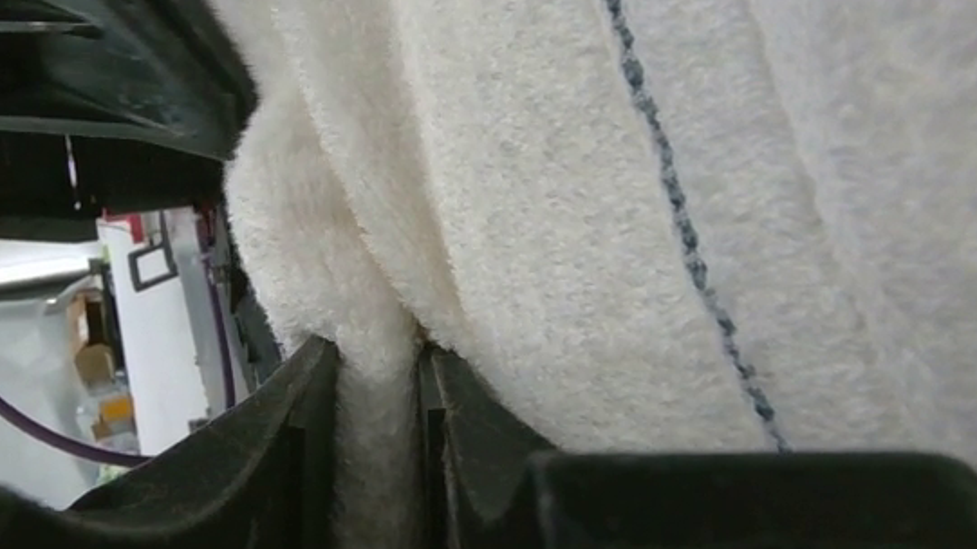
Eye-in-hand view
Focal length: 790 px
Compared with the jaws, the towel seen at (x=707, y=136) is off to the right.
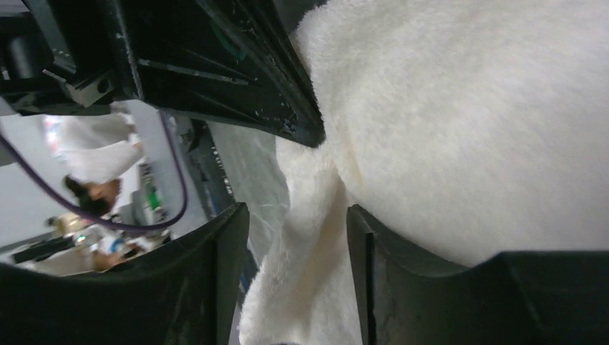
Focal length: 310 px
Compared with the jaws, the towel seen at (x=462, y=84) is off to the right.
